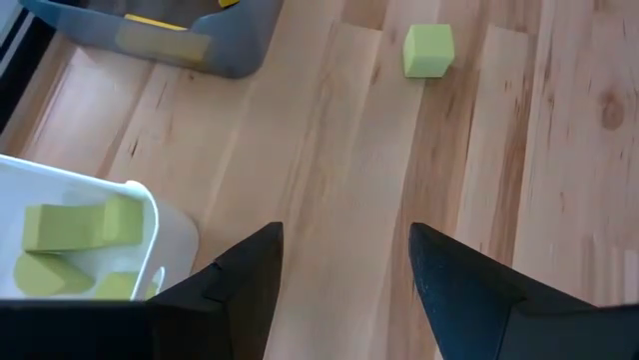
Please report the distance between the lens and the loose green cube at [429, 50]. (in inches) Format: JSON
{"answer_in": 9.6}
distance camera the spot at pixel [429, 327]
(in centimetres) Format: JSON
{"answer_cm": 22.3}
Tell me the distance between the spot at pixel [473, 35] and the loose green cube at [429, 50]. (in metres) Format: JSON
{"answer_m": 0.070}
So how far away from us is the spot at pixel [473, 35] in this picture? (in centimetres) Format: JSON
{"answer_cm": 28.0}
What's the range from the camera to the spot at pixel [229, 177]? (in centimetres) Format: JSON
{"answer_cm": 24.9}
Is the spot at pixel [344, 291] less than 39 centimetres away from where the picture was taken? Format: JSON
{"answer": true}
